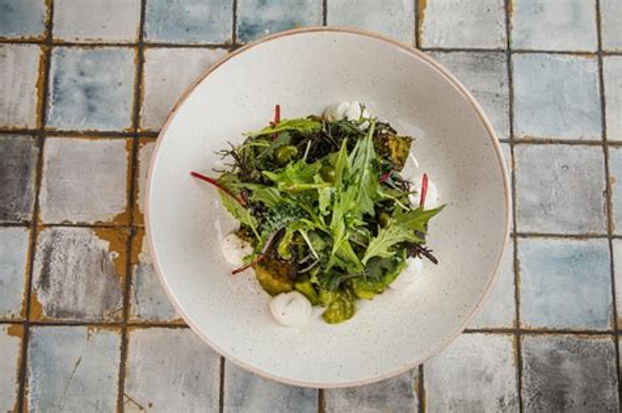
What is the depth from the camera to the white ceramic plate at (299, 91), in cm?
59.5
